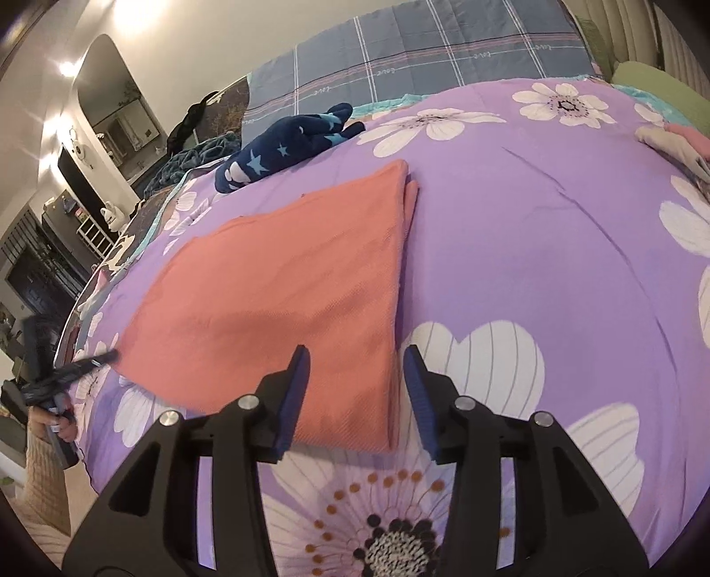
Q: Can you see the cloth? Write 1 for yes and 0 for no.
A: 1
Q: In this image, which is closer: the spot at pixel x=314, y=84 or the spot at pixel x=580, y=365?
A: the spot at pixel x=580, y=365
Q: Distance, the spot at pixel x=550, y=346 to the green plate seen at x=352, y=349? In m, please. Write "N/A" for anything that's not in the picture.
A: N/A
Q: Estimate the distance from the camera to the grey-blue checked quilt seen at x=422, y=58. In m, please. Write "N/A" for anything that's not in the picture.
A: 0.71 m
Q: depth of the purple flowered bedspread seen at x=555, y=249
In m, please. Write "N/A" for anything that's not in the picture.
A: 0.14 m
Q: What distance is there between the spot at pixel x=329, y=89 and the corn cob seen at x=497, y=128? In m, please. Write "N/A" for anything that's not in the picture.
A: N/A
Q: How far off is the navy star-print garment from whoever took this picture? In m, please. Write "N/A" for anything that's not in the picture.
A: 0.42 m
